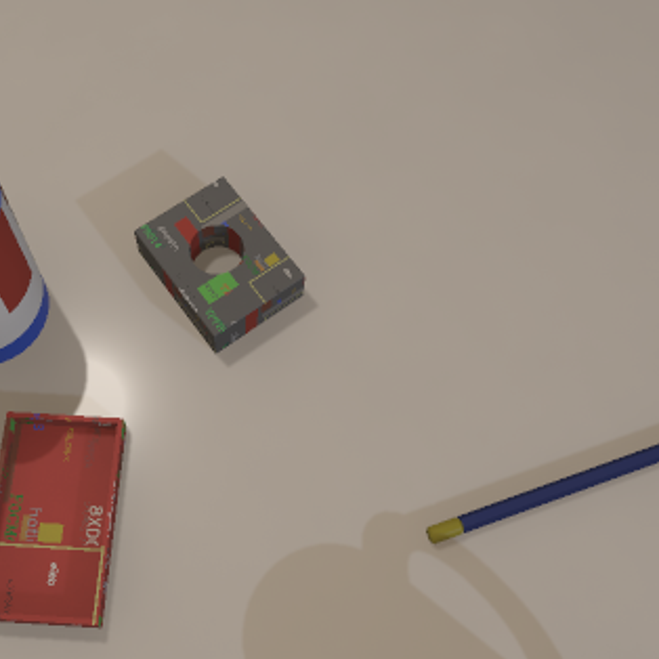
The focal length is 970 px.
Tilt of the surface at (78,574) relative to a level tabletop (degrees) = 0
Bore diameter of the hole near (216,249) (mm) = 24
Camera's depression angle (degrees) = 68
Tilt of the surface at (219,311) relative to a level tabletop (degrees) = 0
